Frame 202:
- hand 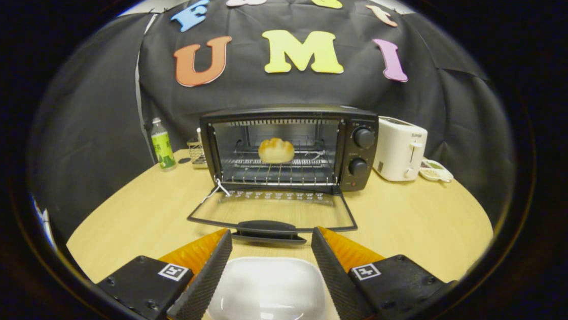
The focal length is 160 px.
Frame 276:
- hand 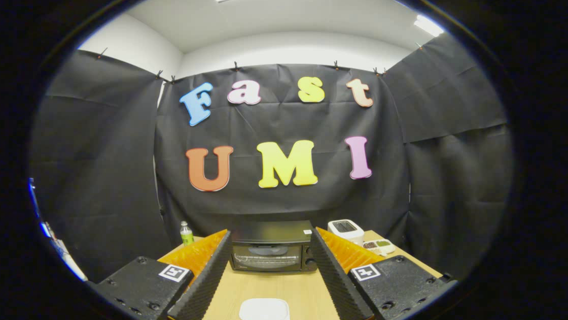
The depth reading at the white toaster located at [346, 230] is five hundred ninety-two millimetres.
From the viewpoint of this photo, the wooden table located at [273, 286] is four hundred seven millimetres away.
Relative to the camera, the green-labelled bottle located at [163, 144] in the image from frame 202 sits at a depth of four hundred sixteen millimetres.
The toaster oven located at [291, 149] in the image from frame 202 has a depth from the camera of three hundred thirty-seven millimetres.
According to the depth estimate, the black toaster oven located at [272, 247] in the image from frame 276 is four hundred eighty-five millimetres from the camera.
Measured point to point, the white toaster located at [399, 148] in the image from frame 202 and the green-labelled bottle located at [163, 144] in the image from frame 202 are six hundred seventy-nine millimetres apart.
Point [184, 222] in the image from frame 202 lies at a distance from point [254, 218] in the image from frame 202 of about one hundred forty-four millimetres.
